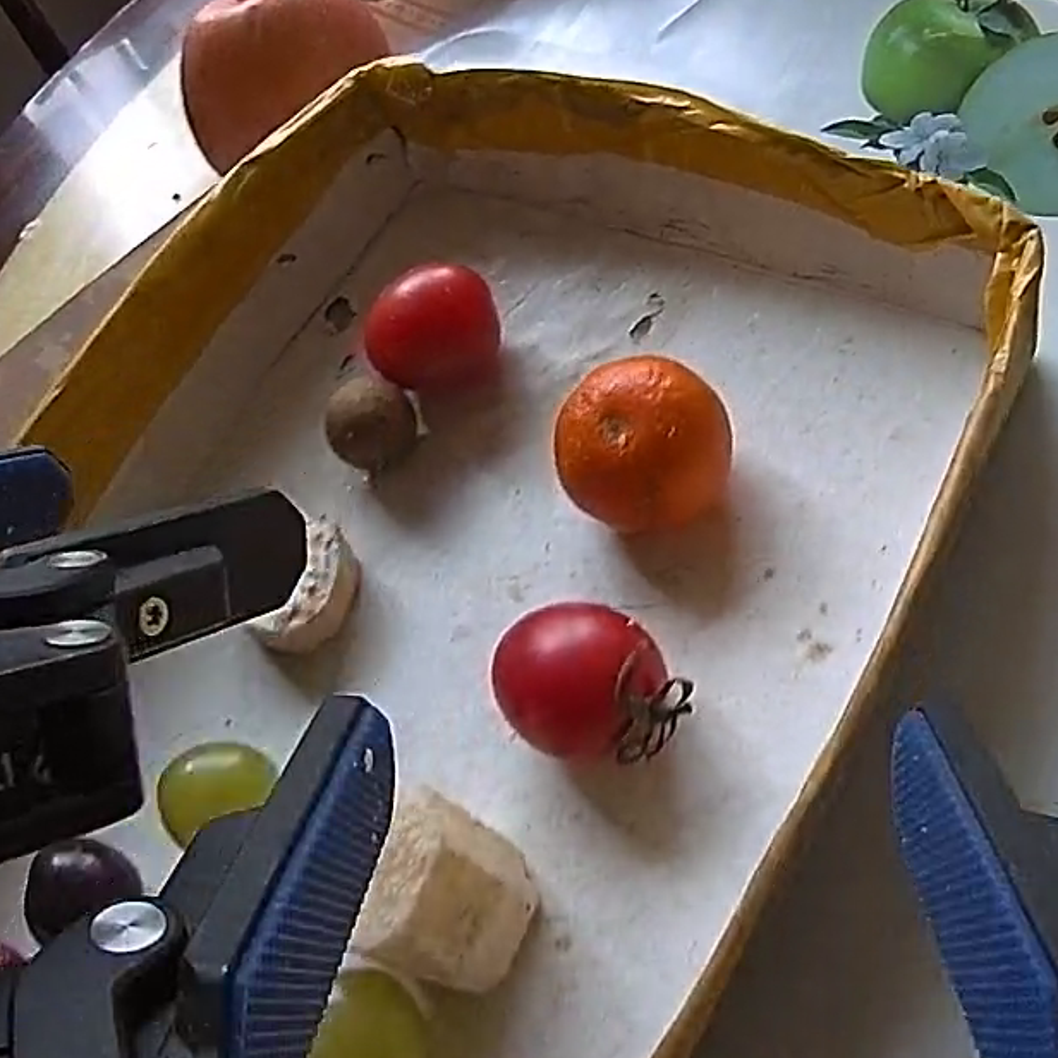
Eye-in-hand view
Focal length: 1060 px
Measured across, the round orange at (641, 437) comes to 35 mm.
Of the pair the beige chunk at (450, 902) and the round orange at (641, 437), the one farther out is the round orange.
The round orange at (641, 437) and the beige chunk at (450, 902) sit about 93 mm from each other.
